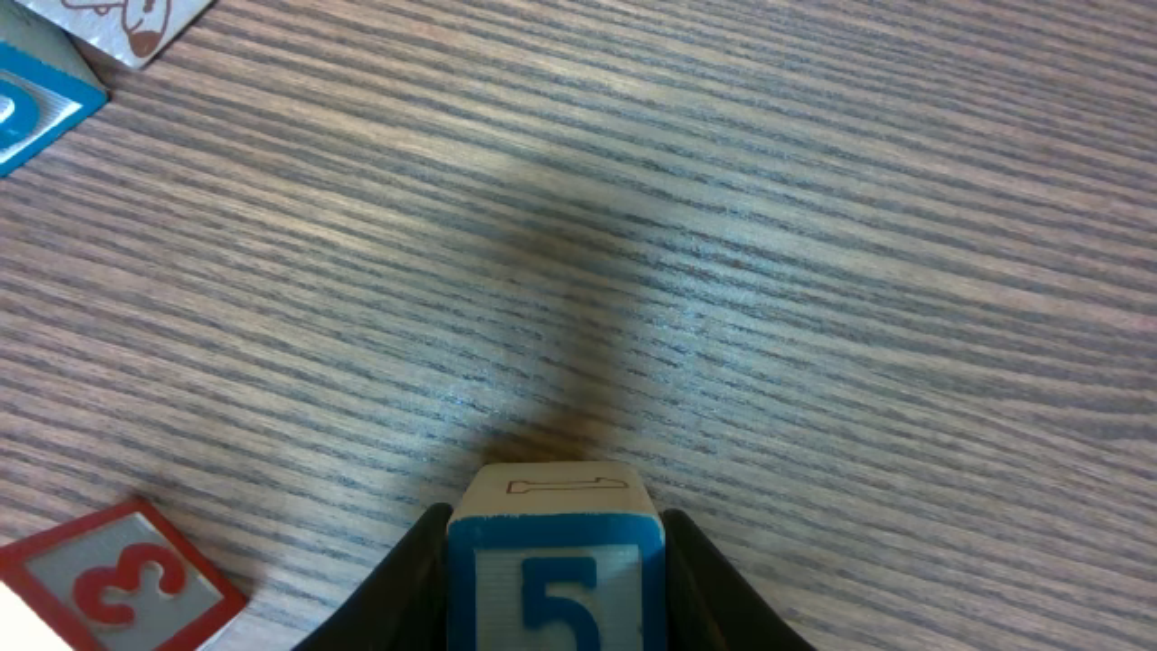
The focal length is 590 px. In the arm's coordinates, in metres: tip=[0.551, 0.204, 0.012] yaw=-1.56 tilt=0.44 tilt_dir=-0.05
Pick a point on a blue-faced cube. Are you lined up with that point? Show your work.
Blue-faced cube: at (555, 525)
Where the gripper would land: (572, 538)
Gap right in the picture ≈ -0.003 m
Gap up in the picture ≈ 0.008 m
Picture right, in the arm's axes = (cos(yaw), sin(yaw)) = (cos(-1.56), sin(-1.56)) = (0.011, -1.000)
Picture up, in the arm's axes = (-sin(yaw), cos(yaw)) = (1.000, 0.011)
Move = gap right * picture right + gap up * picture up = -0.003 * (0.011, -1.000) + 0.008 * (1.000, 0.011) = (0.008, 0.003) m
Goal = tip + move = (0.551, 0.204) + (0.008, 0.003) = (0.559, 0.207) m
Distance to move = sqrt(0.008^2 + 0.003^2) = 0.009 m
Lined up (within 0.02 m)? 0.009 < 0.02, so yes
